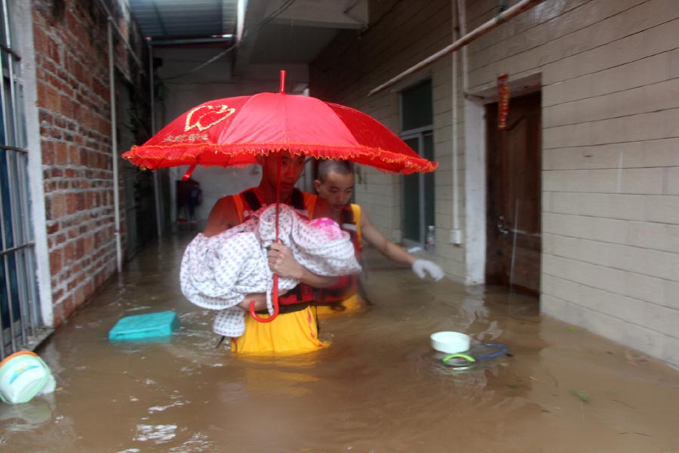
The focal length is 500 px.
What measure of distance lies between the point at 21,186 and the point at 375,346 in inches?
120

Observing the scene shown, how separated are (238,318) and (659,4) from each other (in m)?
3.29

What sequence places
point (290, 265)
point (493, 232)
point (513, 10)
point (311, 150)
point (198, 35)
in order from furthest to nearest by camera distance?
point (198, 35) > point (493, 232) > point (513, 10) > point (290, 265) > point (311, 150)

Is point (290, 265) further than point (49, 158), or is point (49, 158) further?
point (49, 158)

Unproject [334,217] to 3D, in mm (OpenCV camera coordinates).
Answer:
(-30, -53, 3072)

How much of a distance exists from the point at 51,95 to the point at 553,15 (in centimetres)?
440

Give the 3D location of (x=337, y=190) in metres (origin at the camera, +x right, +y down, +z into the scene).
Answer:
(-0.01, -0.27, 3.80)

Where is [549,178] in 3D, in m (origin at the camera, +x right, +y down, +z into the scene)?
(1.84, -0.42, 4.40)

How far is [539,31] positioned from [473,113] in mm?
1341

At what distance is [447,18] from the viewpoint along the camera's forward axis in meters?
5.95

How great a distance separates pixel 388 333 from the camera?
13.7ft

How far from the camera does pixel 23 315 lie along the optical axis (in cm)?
379

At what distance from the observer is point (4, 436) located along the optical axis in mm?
2455

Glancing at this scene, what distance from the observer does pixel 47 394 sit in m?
2.96

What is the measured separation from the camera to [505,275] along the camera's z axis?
565cm

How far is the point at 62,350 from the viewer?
154 inches

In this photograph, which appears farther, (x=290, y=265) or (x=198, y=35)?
(x=198, y=35)

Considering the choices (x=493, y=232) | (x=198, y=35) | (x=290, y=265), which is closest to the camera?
(x=290, y=265)

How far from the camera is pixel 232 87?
15.9 metres

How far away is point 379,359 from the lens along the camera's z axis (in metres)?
3.48

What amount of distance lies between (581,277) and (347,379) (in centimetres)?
223

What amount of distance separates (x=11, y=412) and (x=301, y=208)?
1.90 m

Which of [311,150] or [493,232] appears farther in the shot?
[493,232]
